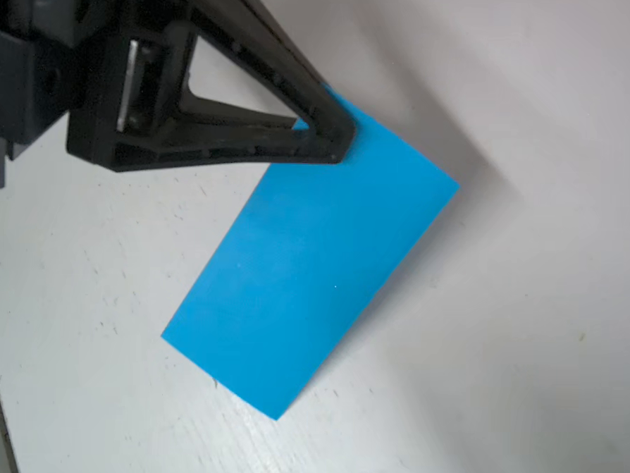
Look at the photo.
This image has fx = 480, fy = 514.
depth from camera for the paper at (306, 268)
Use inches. 7.1
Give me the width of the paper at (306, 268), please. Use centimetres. 5.9
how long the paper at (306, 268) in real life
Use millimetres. 115
